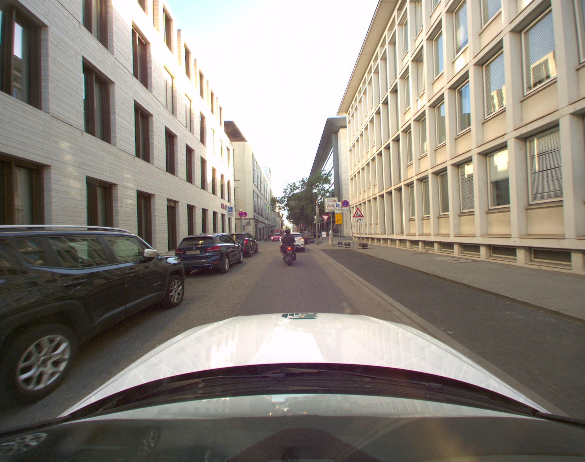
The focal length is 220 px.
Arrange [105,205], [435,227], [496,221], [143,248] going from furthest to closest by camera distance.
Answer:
[435,227], [105,205], [496,221], [143,248]

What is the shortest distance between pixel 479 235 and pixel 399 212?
258 inches

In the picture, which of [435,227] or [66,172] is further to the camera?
[435,227]

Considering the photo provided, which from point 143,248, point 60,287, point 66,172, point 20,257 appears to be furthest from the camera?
point 66,172

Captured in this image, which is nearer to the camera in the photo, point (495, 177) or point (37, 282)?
point (37, 282)

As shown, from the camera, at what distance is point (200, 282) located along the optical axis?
7.04 meters

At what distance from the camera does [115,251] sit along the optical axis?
129 inches

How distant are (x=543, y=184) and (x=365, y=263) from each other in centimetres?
598

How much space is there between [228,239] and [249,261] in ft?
8.16

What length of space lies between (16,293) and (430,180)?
12.9 m

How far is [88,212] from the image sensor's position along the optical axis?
7.53m

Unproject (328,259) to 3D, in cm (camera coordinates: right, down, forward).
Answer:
(169, 159, 1173)

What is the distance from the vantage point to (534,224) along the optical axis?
20.9 feet

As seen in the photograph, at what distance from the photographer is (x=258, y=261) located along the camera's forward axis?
11620 mm

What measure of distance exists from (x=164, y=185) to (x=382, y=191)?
14.3 metres

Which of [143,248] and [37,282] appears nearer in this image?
[37,282]

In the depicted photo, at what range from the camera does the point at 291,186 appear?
44356mm

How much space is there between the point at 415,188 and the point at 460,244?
3.95 metres

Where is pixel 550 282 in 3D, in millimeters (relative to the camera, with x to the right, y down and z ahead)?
(5577, 1151, 4806)

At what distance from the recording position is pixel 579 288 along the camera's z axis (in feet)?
14.1

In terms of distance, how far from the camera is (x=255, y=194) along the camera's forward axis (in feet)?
142

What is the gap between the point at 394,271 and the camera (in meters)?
7.55

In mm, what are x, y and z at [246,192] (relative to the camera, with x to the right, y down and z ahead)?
(-8919, -6608, 38990)
